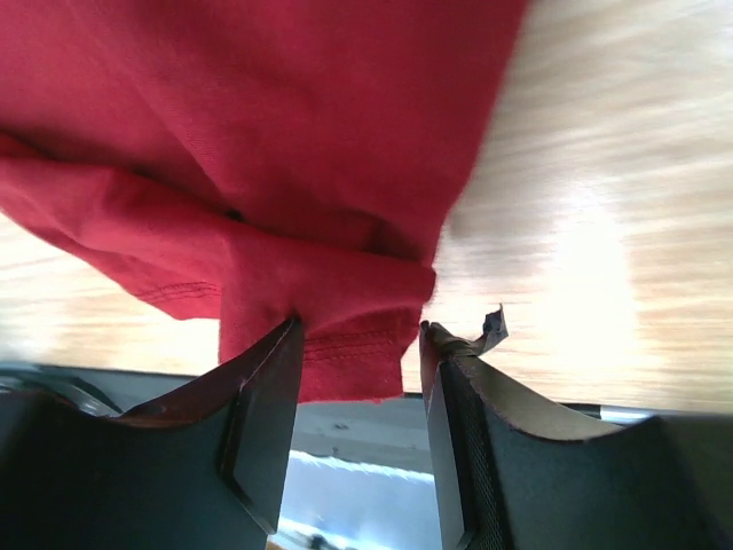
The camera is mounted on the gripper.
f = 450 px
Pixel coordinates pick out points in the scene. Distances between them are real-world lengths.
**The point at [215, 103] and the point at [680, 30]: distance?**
Estimated: 103 mm.

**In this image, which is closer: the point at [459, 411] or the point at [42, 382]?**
The nearer one is the point at [459, 411].

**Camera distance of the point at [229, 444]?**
Depth: 74 mm.

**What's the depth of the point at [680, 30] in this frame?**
I'd estimate 84 mm.

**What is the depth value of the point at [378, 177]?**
Looks like 124 mm.

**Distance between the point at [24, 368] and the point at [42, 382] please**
About 37 mm apart.

